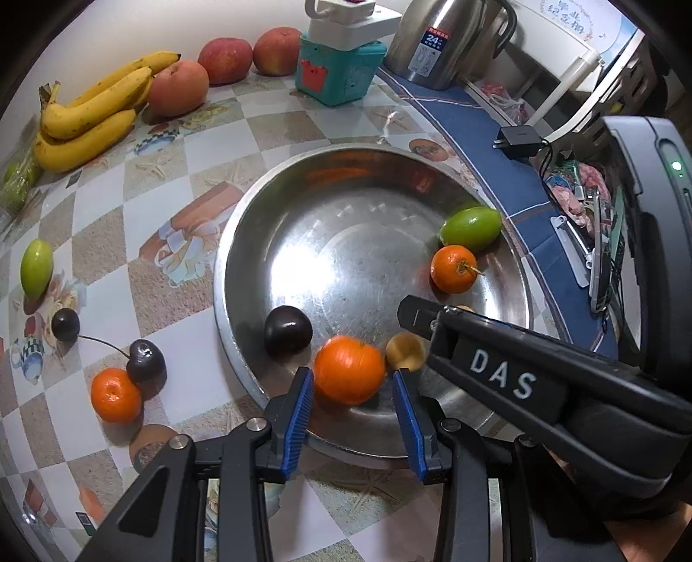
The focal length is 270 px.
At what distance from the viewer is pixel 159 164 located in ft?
0.570

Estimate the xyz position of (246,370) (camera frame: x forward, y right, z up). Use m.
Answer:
(0.125, -0.053, -0.034)

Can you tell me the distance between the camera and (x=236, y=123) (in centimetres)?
20.6

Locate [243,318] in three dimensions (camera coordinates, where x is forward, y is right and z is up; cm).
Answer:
(14.3, -6.1, -0.8)

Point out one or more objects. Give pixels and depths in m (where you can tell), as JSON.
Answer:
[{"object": "table", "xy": [108, 207]}, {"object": "kettle", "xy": [450, 39]}, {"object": "steel bowl", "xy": [242, 241], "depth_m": 0.151}]

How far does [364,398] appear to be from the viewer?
0.461 feet

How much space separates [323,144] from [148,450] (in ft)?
0.962

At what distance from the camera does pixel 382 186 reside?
0.697ft

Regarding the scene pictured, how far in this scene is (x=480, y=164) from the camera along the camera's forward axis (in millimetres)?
281

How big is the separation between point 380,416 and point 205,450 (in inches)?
4.74

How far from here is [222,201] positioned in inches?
7.11

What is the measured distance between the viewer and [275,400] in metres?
0.098

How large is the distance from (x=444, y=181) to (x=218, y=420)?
0.255 metres

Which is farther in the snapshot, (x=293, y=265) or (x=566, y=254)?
(x=566, y=254)

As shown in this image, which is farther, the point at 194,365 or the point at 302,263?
the point at 302,263

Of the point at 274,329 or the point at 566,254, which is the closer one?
the point at 274,329

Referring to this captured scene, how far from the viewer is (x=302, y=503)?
0.136 metres

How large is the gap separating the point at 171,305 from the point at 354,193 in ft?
0.544
